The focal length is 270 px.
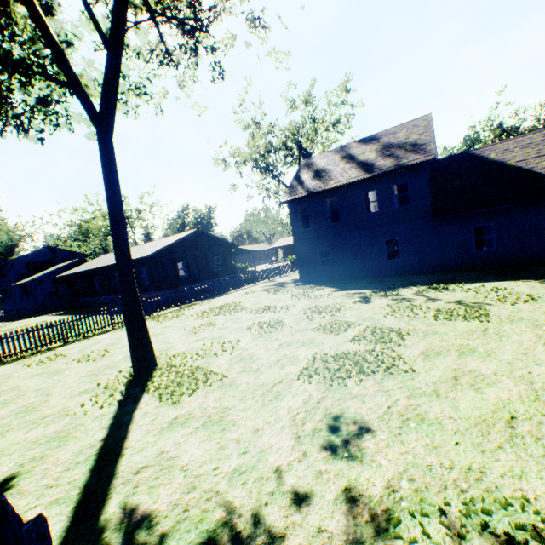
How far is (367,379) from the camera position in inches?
223

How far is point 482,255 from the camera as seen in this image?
1619 centimetres

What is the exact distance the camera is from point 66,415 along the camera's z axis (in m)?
6.22

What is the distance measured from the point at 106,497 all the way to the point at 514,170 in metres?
23.0

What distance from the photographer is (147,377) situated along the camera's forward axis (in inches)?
305

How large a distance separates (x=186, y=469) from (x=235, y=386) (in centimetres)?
240

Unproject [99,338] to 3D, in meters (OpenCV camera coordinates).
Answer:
(-9.05, 3.45, 14.23)

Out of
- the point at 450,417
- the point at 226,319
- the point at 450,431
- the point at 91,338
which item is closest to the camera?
the point at 450,431

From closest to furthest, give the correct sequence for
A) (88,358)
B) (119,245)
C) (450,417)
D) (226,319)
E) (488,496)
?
1. (488,496)
2. (450,417)
3. (119,245)
4. (88,358)
5. (226,319)

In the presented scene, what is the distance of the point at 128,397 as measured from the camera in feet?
21.6

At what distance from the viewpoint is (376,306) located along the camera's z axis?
11273 millimetres

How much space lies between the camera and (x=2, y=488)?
423 centimetres

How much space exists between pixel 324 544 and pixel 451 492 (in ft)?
4.94

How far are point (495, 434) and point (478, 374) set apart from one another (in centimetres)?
176

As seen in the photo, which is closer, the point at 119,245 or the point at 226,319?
the point at 119,245

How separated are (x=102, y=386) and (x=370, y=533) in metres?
7.63

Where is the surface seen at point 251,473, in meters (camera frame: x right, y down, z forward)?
(-0.28, 2.74, 3.70)

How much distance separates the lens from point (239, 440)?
14.5 feet

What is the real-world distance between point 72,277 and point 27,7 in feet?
121

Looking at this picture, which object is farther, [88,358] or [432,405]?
[88,358]

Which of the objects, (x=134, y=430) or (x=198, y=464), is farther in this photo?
(x=134, y=430)

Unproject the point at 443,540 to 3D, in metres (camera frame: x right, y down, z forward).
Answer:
(1.58, 2.48, 2.52)

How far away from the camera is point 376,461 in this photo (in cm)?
357
